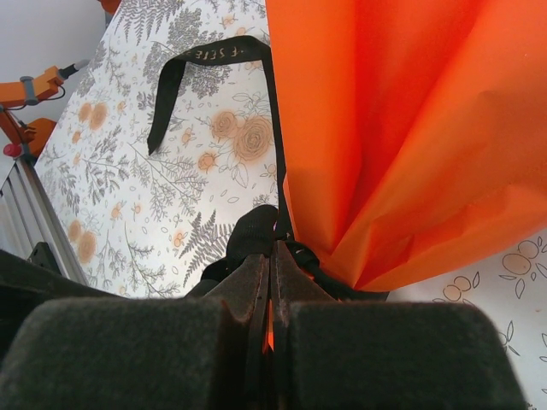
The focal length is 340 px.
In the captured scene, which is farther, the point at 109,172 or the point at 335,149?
the point at 109,172

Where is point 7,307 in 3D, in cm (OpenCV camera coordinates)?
(-8.7, 3.4, 10.8)

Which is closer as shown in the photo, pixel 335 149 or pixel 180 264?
pixel 335 149

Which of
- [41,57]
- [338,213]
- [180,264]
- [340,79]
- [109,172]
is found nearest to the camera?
[340,79]

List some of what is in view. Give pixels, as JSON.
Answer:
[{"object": "orange paper", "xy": [410, 128]}]

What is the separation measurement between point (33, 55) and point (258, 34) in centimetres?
41.5

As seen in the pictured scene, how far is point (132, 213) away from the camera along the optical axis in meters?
0.377

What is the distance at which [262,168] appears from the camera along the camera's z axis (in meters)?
0.290

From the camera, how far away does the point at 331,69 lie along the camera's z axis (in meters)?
0.141

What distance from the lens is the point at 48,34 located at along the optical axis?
51.4 centimetres

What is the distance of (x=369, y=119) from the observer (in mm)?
193

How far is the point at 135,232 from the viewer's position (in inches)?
14.48

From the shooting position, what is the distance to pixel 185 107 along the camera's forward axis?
362mm

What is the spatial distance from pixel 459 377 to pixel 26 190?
664 millimetres

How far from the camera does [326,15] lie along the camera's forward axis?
0.431ft

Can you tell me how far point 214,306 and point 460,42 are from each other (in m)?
0.161

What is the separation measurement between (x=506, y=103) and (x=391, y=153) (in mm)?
60

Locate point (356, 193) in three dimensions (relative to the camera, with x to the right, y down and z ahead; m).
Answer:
(0.046, -0.006, 0.188)
